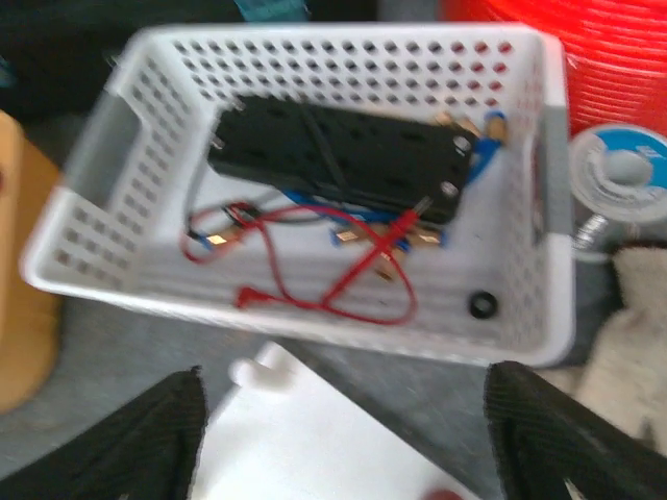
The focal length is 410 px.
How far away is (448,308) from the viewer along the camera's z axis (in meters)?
0.27

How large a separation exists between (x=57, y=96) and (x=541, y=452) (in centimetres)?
44.0

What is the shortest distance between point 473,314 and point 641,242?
11.3 cm

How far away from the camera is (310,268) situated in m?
0.29

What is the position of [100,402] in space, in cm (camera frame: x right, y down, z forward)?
(-16.0, 10.8, 28.0)

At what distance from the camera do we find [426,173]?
0.908 feet

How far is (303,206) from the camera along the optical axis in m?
0.29

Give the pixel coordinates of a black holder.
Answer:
(334, 161)

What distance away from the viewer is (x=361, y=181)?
0.28m

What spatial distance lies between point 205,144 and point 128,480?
325 mm

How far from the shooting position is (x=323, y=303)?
27.6cm

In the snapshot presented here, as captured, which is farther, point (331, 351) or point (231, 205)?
point (231, 205)

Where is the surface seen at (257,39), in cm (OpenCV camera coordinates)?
(-5.2, -14.9, 28.7)

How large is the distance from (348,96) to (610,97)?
178 mm

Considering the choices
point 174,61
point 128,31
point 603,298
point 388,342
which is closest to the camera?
point 388,342

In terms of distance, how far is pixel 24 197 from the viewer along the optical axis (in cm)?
29.4

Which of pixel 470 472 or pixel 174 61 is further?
pixel 174 61

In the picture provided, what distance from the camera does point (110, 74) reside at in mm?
333
